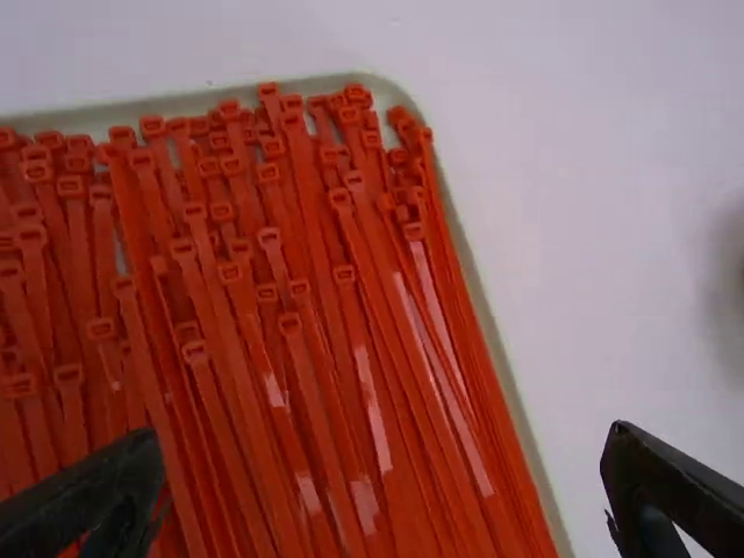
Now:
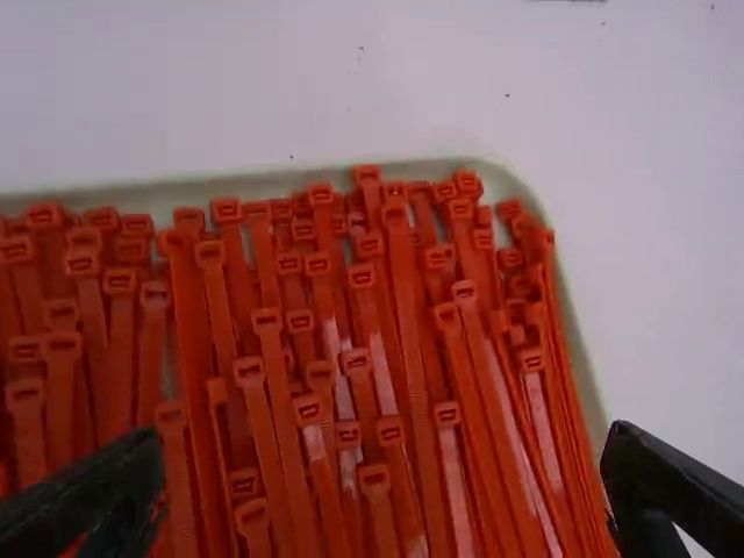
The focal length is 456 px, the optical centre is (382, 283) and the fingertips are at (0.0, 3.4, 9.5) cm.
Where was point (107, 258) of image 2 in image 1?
[57, 169]
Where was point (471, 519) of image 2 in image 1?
[370, 354]
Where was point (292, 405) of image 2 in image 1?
[219, 272]
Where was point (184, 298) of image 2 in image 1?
[124, 196]
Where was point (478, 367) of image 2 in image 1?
[369, 239]
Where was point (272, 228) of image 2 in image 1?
[193, 140]
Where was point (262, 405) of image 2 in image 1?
[195, 274]
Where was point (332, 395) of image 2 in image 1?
[251, 264]
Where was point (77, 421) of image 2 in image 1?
[51, 292]
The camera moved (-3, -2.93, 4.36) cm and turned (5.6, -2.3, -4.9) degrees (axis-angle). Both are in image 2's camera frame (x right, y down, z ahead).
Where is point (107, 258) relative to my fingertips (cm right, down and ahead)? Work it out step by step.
Match in image 1: (57, 169)
Lens distortion: small
Corrected for the turn = (57, 169) rotated by (-5.6, 2.3, 4.9) degrees = (99, 193)
Parallax in y = 193 - 258 = -65 px
Pixels from centre = 193 - 283 = -90 px
Depth = (focal length * move down - pixels from centre * move ahead) / parallax = (456 * (-2.93) - (-90) * 4.36) / (-65) = (-1336.08 - (-392.4)) / (-65) = -943.68 / (-65) = 14.5 cm
Right of the camera = (x - centre x) * depth / focal length = (107 - 382) * 14.5 / 456 = -8.7 cm
Down from the camera = (y - centre y) * depth / focal length = (258 - 283) * 14.5 / 456 = -0.8 cm
From the fingertips = (right, down, depth) - fingertips = (-8.7, -0.8, 14.5) - (0.0, 3.4, 9.5) = (-8.7, -4.2, 5.0) cm
Between the fingers? no
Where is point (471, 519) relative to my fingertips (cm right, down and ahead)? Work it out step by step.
Match in image 1: (370, 354)
Lens distortion: small
Corrected for the turn = (370, 354) rotated by (-5.6, 2.3, 4.9) degrees = (380, 400)
Parallax in y = 400 - 519 = -119 px
Pixels from centre = 400 - 283 = 117 px
Depth = (focal length * move down - pixels from centre * move ahead) / parallax = (456 * (-2.93) - 117 * 4.36) / (-119) = (-1336.08 - 510.12) / (-119) = -1846.2 / (-119) = 15.5 cm
Right of the camera = (x - centre x) * depth / focal length = (471 - 382) * 15.5 / 456 = 3.0 cm
Down from the camera = (y - centre y) * depth / focal length = (519 - 283) * 15.5 / 456 = 8.0 cm
From the fingertips = (right, down, depth) - fingertips = (3.0, 8.0, 15.5) - (0.0, 3.4, 9.5) = (3.0, 4.6, 6.0) cm
Between the fingers? no
